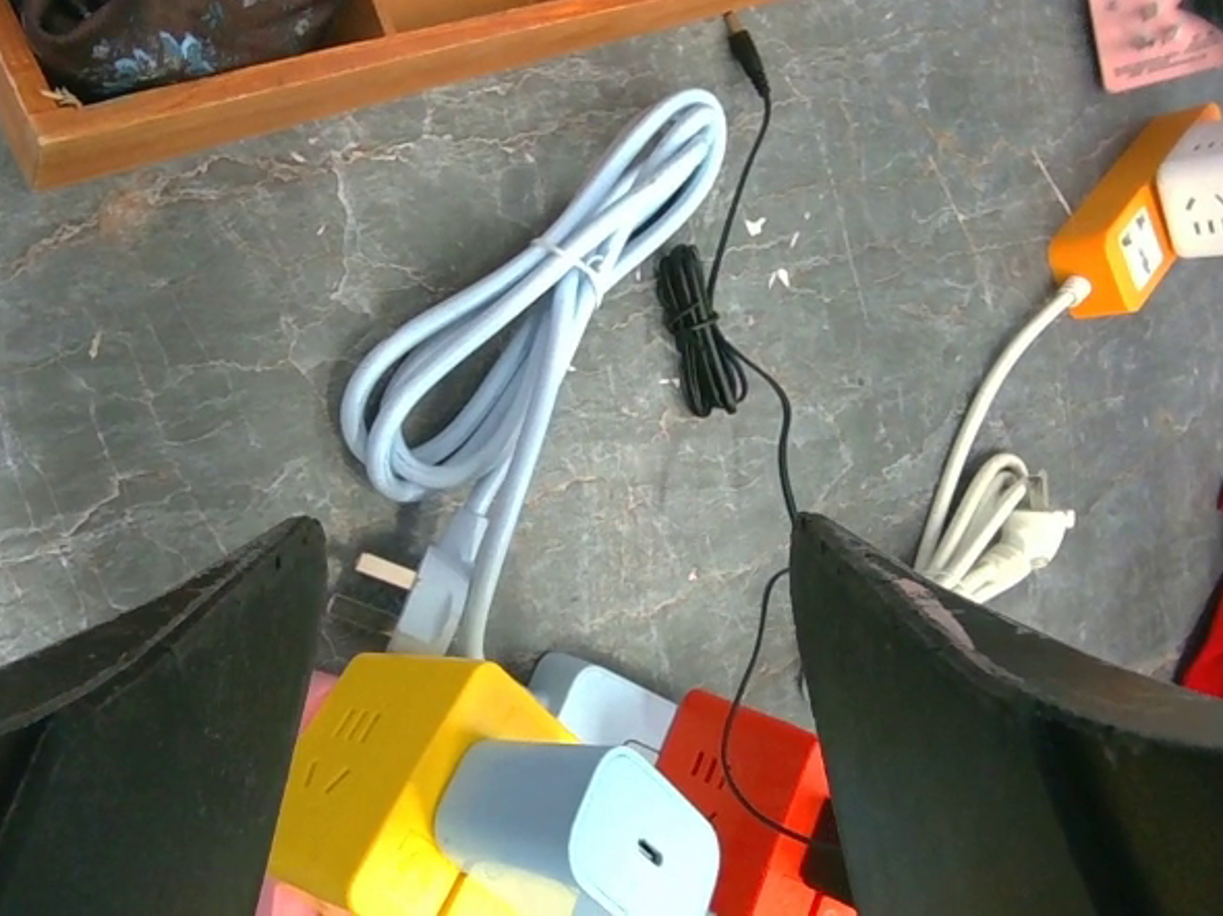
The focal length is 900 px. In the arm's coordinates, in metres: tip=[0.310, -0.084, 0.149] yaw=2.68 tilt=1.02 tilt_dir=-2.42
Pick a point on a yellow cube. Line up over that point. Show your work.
Yellow cube: at (413, 707)
Where the gripper would land: (316, 499)
Error right in the picture ~ 0.003 m
Error up in the picture ~ -0.046 m
Picture right, in the arm's axes = (cos(yaw), sin(yaw)) = (cos(2.68), sin(2.68)) = (-0.895, 0.445)
Picture up, in the arm's axes = (-sin(yaw), cos(yaw)) = (-0.445, -0.895)
Move = error right * picture right + error up * picture up = 0.003 * (-0.895, 0.445) + (-0.046) * (-0.445, -0.895) = (0.018, 0.043) m
Target = tip + move = (0.310, -0.084) + (0.018, 0.043) = (0.328, -0.041) m
Length of the move = sqrt(0.018**2 + 0.043**2) = 0.047 m
Lined up to begin with (within 0.02 m)? 0.047 >= 0.02, so no
